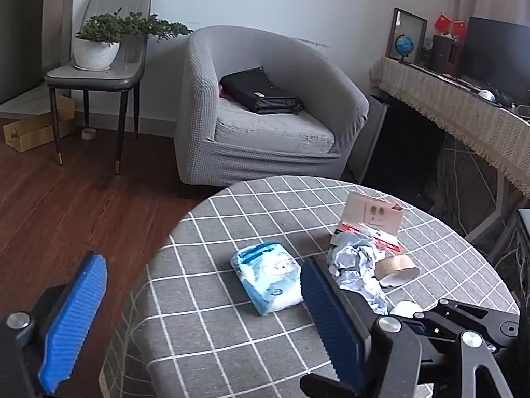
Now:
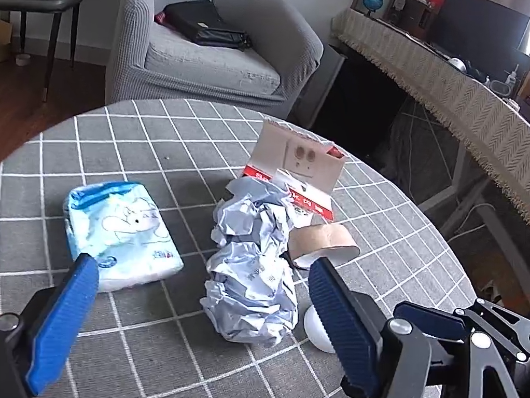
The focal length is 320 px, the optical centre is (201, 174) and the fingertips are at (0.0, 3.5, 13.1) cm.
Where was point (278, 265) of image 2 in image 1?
[374, 282]
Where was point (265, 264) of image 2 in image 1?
[366, 282]
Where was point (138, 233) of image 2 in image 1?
[286, 274]
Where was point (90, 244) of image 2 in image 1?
[258, 284]
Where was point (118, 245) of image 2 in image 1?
[276, 282]
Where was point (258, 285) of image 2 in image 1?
[365, 293]
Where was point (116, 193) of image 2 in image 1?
[266, 251]
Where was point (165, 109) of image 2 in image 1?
[270, 186]
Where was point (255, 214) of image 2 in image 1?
[355, 253]
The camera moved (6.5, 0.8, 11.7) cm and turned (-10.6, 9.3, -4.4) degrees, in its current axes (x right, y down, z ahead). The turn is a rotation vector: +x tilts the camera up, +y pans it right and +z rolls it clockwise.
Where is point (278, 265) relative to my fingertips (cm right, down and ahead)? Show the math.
Match in image 1: (374, 282)
Lens distortion: too large to triangulate
Estimated depth ≈ 17.1 cm
Right of the camera ≈ 4.4 cm
Down from the camera ≈ 5.1 cm
Offset = (right, down, depth) - fingertips = (4.4, 5.1, 17.1) - (0.0, 3.5, 13.1) = (4.4, 1.6, 4.0) cm
Is that point where the fingertips would close? no
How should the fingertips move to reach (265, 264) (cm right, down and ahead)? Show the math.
Match in image 1: (366, 282)
Lens distortion: too large to triangulate
Estimated depth ≈ 16.8 cm
Right of the camera ≈ 3.5 cm
Down from the camera ≈ 5.0 cm
Offset = (right, down, depth) - fingertips = (3.5, 5.0, 16.8) - (0.0, 3.5, 13.1) = (3.5, 1.5, 3.7) cm
Is that point where the fingertips would close? no
